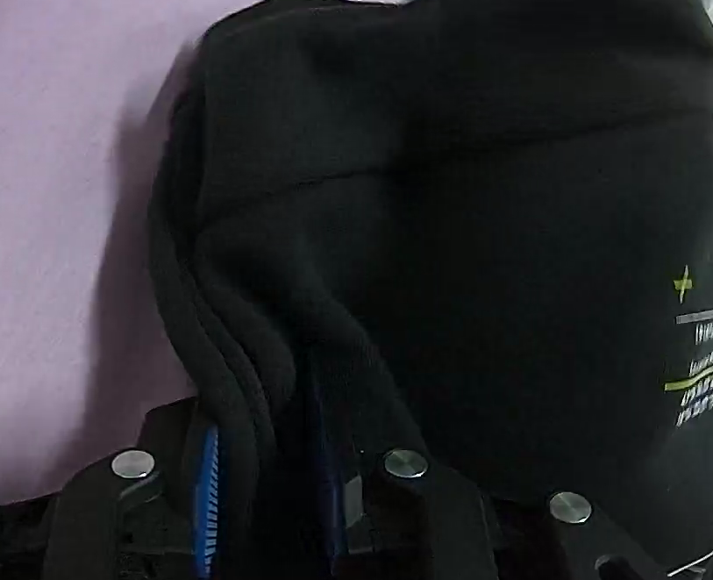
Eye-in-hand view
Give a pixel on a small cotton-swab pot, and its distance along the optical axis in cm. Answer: Small cotton-swab pot not found
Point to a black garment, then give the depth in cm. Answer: (487, 200), 12.4 cm
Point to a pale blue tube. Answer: Pale blue tube not visible
